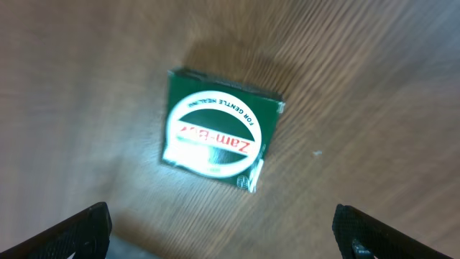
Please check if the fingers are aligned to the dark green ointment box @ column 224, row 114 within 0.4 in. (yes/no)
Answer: no
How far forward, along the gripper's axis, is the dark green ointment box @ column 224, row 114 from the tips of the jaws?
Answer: roughly 59 mm
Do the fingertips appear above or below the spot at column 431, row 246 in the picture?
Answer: above
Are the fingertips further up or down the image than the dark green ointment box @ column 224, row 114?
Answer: down
